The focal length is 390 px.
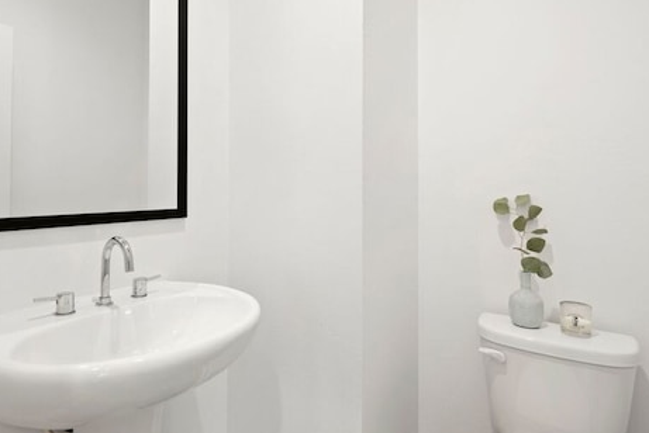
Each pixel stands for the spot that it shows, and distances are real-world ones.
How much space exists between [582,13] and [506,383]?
1208 millimetres

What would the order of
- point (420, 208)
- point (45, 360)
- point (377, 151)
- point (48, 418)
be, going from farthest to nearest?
point (420, 208), point (377, 151), point (45, 360), point (48, 418)

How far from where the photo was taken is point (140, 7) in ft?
3.67

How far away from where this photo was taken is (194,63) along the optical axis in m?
1.27

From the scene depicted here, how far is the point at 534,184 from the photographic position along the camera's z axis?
4.56 feet

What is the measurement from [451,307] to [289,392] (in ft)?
2.22

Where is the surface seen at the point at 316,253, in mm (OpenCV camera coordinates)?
(-30, 114, 1242)

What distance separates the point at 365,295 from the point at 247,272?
45cm

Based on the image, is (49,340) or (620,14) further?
(620,14)

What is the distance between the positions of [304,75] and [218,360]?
861 mm

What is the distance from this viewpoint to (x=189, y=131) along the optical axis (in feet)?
4.17

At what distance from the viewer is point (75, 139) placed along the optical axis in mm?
1009

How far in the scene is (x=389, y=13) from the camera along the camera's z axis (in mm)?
1278

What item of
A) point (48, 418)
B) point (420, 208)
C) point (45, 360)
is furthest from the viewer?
point (420, 208)

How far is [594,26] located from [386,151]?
77 centimetres

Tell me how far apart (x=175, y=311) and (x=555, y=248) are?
1229 millimetres

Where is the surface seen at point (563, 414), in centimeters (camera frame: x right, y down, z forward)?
(68, 56, 119)

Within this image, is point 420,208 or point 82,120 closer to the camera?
point 82,120

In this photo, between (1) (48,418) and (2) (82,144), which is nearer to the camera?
(1) (48,418)

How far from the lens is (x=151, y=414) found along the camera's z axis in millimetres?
922

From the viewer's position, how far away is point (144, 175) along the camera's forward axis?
1161mm

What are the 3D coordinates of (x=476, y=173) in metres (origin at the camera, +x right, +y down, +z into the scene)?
(0.56, -0.16, 1.47)

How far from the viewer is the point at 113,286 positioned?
3.53ft
